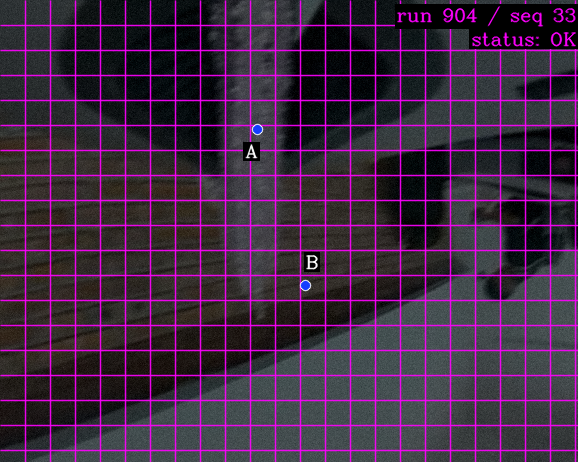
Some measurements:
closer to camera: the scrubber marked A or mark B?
scrubber marked A

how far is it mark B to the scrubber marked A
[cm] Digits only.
105

